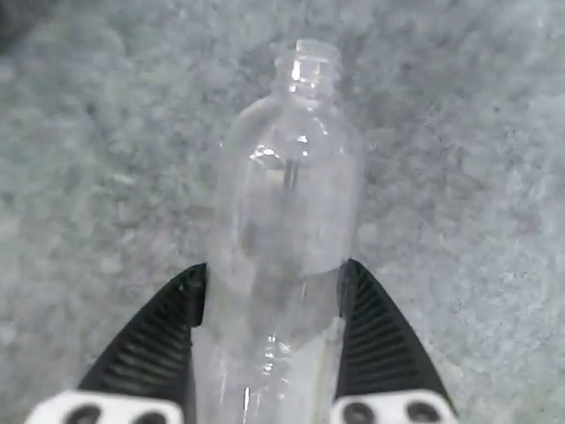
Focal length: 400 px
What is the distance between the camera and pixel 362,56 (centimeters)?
I'd estimate 13.4 cm.
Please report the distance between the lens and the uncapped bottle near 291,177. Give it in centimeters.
It's 12.5 cm away.
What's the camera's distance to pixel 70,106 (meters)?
Approximately 0.124 m.
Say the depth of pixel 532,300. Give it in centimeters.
Around 17.1 cm.
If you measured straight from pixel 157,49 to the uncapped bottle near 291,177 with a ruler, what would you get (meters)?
Estimated: 0.057 m.
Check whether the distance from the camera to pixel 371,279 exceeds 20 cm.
No.
